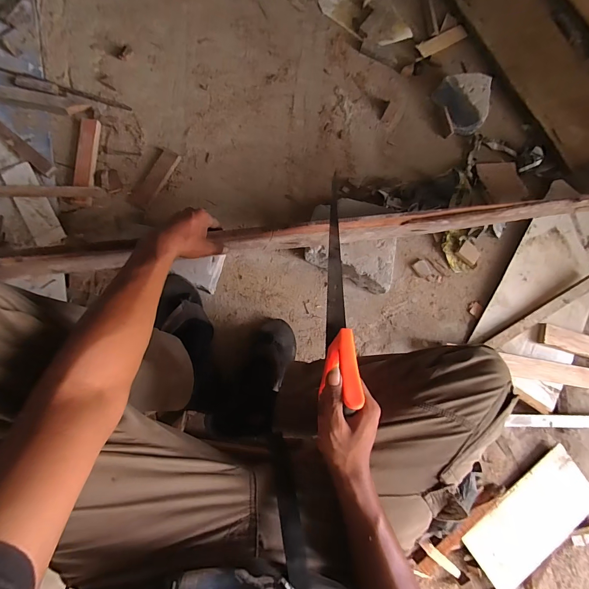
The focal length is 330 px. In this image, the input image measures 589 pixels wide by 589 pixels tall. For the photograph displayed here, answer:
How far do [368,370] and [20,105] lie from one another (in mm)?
921

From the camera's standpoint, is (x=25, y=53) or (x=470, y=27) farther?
(x=470, y=27)

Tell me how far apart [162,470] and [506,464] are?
82.5 centimetres

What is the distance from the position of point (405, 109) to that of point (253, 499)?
933mm

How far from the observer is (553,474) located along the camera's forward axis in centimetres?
80.2

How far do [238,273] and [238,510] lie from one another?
486 millimetres

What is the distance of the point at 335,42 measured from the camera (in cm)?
85.5

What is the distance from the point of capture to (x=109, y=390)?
309 mm

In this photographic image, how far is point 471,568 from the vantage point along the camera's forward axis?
30.52 inches

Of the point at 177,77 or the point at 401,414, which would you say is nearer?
the point at 401,414

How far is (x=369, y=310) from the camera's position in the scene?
31.22 inches

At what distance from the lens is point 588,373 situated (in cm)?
80.9

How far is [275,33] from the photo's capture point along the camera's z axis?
839 millimetres

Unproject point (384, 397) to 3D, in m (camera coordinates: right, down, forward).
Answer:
(0.137, 0.157, 0.496)

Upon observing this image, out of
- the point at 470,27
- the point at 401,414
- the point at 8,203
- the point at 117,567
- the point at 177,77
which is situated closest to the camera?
the point at 117,567

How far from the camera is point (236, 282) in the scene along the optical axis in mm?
750

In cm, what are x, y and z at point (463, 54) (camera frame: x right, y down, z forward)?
(46.8, -66.4, 90.7)

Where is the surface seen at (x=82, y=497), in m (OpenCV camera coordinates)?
(-0.202, 0.193, 0.311)

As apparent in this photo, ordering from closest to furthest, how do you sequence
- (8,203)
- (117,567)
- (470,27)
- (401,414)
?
(117,567) < (401,414) < (8,203) < (470,27)

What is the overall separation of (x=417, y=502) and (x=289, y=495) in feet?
0.60

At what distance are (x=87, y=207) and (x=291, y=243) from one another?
1.505 ft

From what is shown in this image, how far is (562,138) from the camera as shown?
90.5 centimetres

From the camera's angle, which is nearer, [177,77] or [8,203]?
[8,203]
